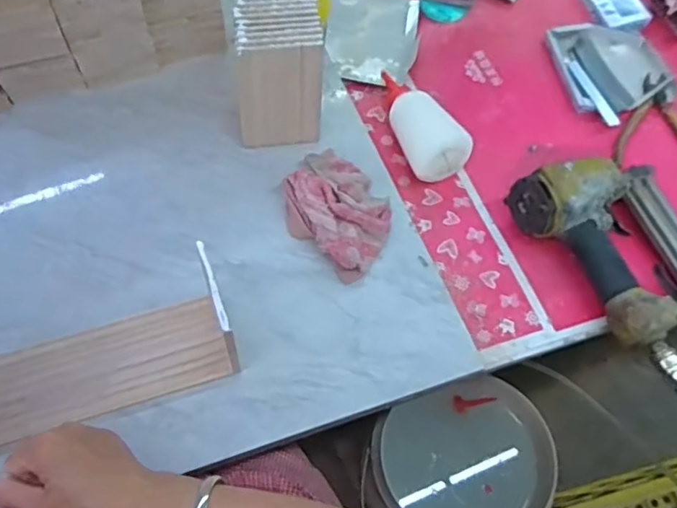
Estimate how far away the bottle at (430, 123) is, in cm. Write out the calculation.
Edge pixels: (383, 70), (437, 182)
Actual size ≈ 14.0 cm
Apparent size = √((437 − 383)² + (182 − 70)²) = 124 px
Focal length ≈ 580 px
Distance from the camera = focal length × actual size / apparent size = 580 × 14.0 / 124 = 65.5 cm
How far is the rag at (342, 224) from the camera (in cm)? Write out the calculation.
Edge pixels: (287, 175), (377, 258)
Actual size ≈ 12.8 cm
Apparent size = √((377 − 287)² + (258 − 175)²) = 122 px
Distance from the camera = focal length × actual size / apparent size = 580 × 12.8 / 122 = 60.9 cm
